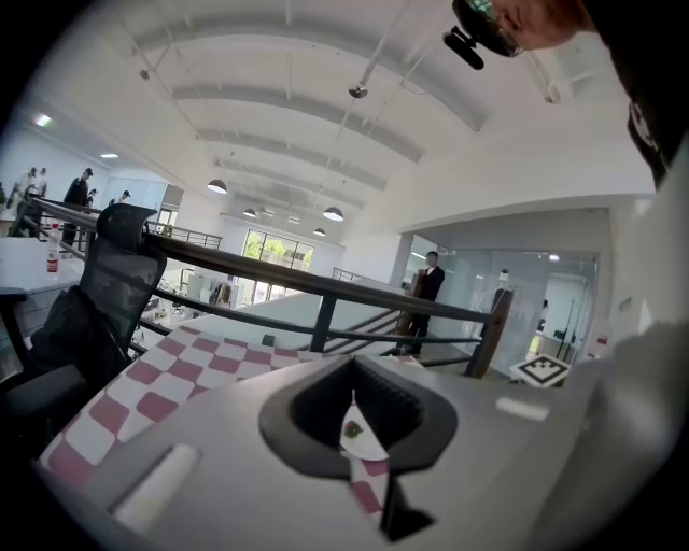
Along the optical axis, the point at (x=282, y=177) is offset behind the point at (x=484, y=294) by 1.27 m.
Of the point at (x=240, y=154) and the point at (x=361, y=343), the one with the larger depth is the point at (x=240, y=154).
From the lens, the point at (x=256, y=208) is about 5.05 m away.
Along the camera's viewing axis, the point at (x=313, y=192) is 4.64 m out.
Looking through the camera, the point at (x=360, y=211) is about 5.65 m away.
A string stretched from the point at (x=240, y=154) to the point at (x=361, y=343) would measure 5.47 m.
